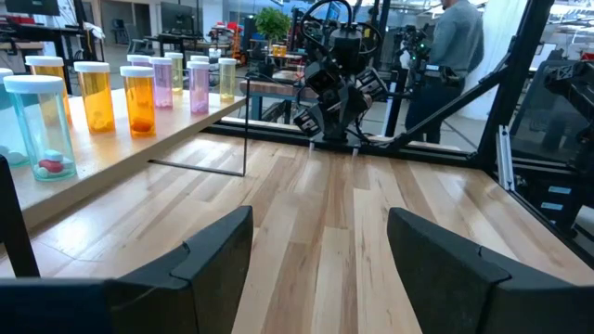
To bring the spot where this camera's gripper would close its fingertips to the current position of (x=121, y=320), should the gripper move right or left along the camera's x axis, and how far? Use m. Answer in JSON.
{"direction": "left", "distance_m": 0.032}

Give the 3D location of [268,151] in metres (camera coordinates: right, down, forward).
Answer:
(-0.071, -0.041, 0.700)

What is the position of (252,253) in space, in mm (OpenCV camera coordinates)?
(-56, 102, 365)

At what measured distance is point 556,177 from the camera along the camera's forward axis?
0.683m

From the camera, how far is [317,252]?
0.378 meters

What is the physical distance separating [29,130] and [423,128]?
68.3 cm

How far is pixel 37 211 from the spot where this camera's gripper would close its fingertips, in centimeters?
16.7

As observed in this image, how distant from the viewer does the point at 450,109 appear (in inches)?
26.27

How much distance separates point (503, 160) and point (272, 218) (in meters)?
0.530

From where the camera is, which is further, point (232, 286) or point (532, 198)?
point (532, 198)

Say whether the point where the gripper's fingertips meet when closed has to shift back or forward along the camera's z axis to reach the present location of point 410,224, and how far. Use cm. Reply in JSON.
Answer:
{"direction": "back", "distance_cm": 1.9}

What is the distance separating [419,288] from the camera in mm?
86

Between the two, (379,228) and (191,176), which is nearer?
(379,228)

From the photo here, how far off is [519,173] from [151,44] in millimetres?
5365

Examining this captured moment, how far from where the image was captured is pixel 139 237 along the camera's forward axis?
37.2 centimetres

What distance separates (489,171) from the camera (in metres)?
0.703

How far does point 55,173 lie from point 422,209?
48.9cm

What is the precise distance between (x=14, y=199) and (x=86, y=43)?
14.941 ft

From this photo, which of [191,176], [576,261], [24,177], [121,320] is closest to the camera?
[121,320]

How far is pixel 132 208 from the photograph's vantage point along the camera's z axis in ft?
1.409

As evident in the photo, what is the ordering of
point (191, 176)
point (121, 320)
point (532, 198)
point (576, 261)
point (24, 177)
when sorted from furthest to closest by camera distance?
point (532, 198) → point (191, 176) → point (576, 261) → point (24, 177) → point (121, 320)

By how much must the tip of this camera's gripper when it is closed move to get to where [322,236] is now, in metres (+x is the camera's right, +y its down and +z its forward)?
(0.022, 0.072, 0.303)

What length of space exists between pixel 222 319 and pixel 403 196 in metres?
0.517

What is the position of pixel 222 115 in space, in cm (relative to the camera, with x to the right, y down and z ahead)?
(-10.6, -7.4, 41.4)

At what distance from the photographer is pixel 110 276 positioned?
31.1 cm

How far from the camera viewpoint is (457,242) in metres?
0.077
